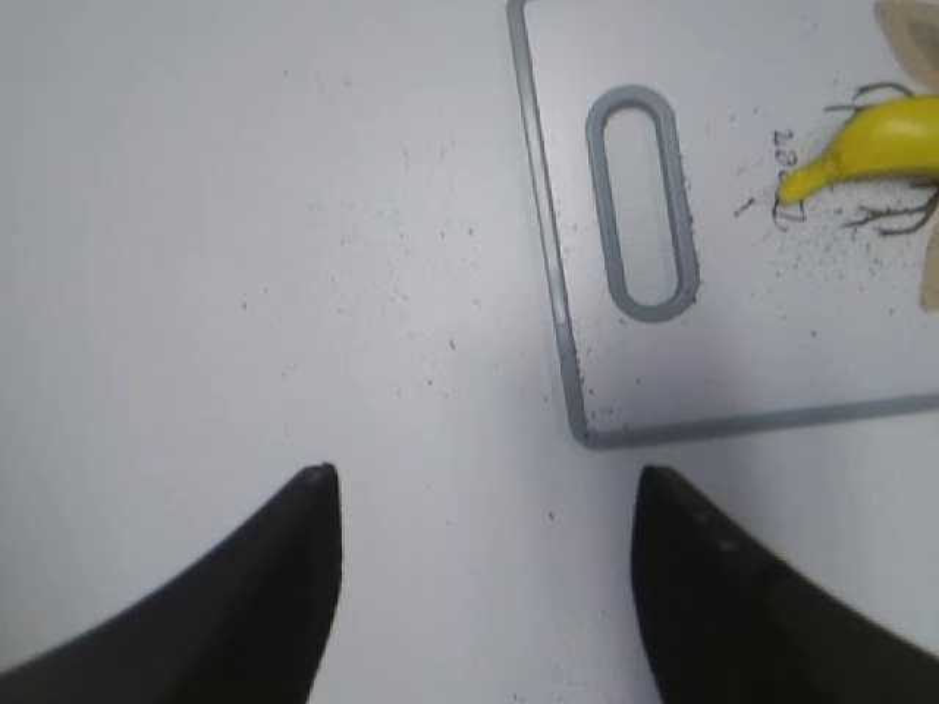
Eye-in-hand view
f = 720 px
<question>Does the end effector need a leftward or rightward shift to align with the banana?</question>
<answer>right</answer>
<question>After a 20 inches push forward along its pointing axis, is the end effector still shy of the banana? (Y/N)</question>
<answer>N</answer>
